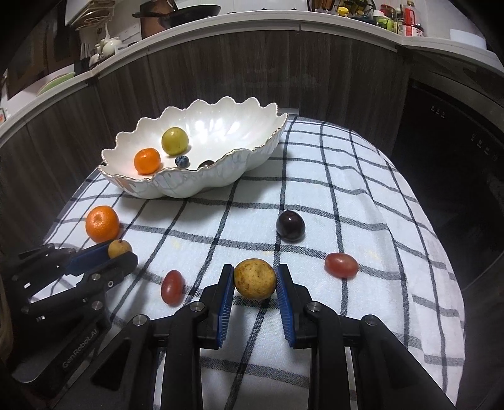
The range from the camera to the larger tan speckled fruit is 11 centimeters.
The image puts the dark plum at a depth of 17 centimeters.
